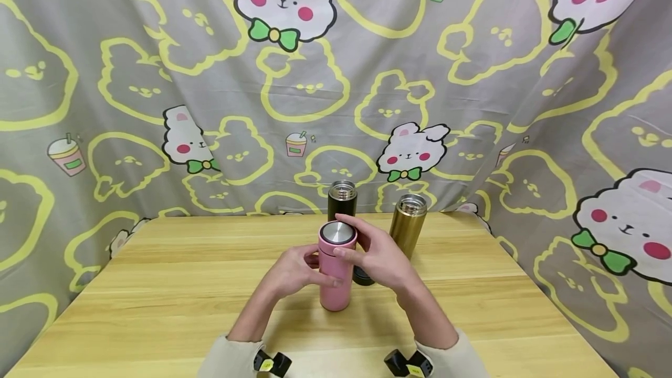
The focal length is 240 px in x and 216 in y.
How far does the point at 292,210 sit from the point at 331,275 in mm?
376

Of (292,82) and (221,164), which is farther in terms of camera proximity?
(221,164)

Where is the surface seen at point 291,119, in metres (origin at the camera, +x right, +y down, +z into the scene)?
(-0.110, -0.192, 0.601)

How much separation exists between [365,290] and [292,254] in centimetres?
21.6

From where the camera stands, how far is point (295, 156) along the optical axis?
66.1 cm

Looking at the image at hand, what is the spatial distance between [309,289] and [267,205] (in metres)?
0.323

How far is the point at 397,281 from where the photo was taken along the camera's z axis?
1.035 feet

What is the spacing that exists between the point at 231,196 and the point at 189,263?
0.220 m

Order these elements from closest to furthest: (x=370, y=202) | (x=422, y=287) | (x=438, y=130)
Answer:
(x=422, y=287), (x=438, y=130), (x=370, y=202)

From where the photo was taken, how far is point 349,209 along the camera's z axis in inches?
21.22

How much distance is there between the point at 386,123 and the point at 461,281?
1.486 ft

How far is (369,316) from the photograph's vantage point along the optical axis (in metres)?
0.485

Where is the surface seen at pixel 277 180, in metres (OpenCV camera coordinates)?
(-0.167, -0.029, 0.700)

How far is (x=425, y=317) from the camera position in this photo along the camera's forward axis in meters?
0.310

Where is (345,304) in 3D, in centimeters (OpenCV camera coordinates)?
(1.9, 25.7, 49.5)

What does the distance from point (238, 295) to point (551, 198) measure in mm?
693

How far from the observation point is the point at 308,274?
15.57 inches

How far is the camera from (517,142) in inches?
22.02

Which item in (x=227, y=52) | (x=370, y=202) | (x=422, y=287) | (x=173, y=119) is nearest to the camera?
(x=422, y=287)

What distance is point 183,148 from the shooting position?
61.0 cm

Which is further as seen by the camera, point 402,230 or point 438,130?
point 438,130

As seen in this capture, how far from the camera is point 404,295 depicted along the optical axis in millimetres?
318
